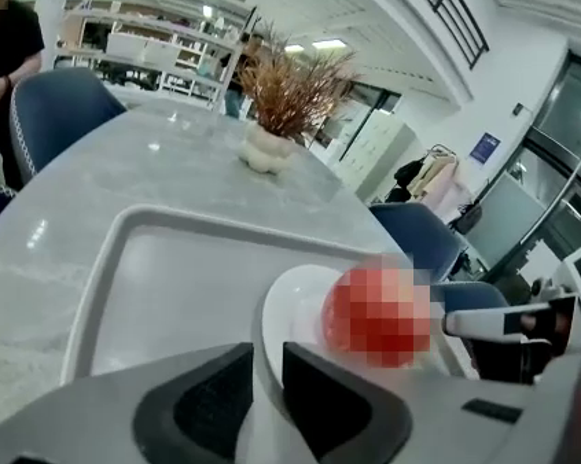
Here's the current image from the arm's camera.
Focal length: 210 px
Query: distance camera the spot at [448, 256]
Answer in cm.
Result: approx. 63.1cm
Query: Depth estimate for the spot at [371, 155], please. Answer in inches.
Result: approx. 143.1in
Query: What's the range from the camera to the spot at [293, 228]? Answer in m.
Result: approx. 0.310m
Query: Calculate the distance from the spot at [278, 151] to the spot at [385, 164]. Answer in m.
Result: approx. 3.812m
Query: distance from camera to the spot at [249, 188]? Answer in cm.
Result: approx. 34.1cm
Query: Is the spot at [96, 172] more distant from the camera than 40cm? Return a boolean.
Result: false
